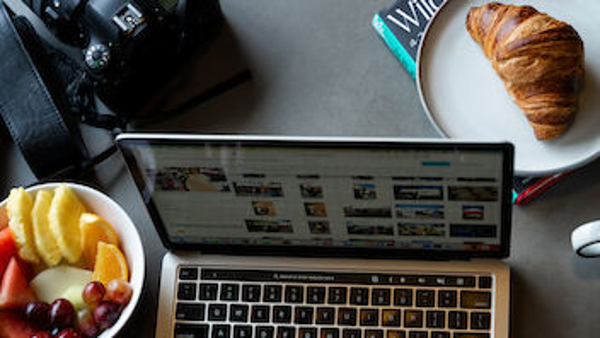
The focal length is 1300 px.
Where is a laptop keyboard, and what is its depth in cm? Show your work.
Pixel: (334, 325)
Edge pixels: (178, 321), (488, 332)
Size in pixels = sqrt((488 - 178)^2 + (332 - 321)^2) = 310 px
Physical size ≈ 27.0 cm
Depth = focal length * physical size / size in pixels = 1300 * 27.0 / 310 = 113.2 cm
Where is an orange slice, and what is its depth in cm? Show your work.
Pixel: (94, 236)
Edge pixels: (91, 267), (98, 215)
Size in pixels = sqrt((98 - 91)^2 + (267 - 215)^2) = 52 px
Physical size ≈ 4.5 cm
Depth = focal length * physical size / size in pixels = 1300 * 4.5 / 52 = 112.5 cm
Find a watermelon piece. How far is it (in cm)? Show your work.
Pixel: (14, 289)
Edge pixels: (14, 258), (14, 309)
Size in pixels = 309 - 258 = 51 px
Physical size ≈ 4.4 cm
Depth = focal length * physical size / size in pixels = 1300 * 4.4 / 51 = 112.2 cm
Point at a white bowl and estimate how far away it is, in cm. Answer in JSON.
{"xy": [125, 244], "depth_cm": 114.7}
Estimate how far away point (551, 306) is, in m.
1.129
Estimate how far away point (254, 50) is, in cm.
122.9
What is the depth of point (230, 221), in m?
1.116
